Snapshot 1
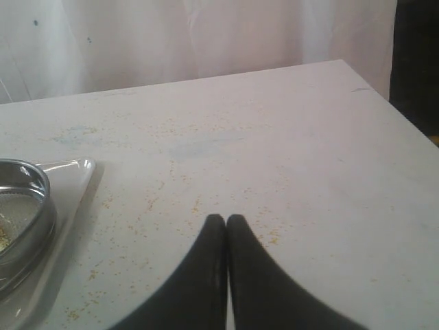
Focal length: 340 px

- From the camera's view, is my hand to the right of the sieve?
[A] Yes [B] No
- A
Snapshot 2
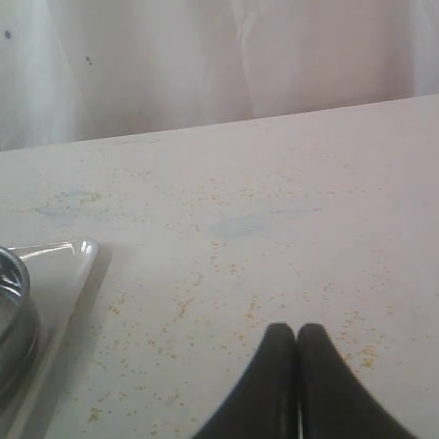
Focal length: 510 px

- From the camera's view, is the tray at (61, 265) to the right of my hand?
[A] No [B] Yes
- A
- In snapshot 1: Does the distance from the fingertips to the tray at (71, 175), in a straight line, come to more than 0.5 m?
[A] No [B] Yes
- A
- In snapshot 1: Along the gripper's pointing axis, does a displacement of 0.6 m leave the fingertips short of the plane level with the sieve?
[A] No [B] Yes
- A
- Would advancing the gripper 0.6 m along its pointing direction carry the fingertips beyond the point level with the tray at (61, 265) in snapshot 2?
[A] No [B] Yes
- B
